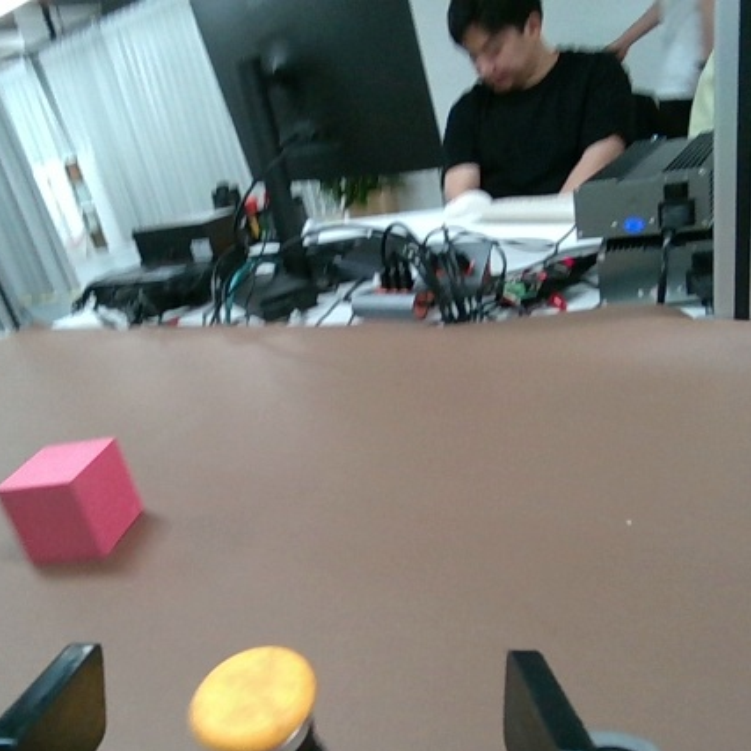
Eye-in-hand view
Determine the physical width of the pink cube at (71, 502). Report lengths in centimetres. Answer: 7.9 cm.
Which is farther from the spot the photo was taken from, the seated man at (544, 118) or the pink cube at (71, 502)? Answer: The seated man.
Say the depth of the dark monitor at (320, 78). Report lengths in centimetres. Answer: 93.4 cm.
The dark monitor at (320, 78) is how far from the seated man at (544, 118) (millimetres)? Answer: 756 mm.
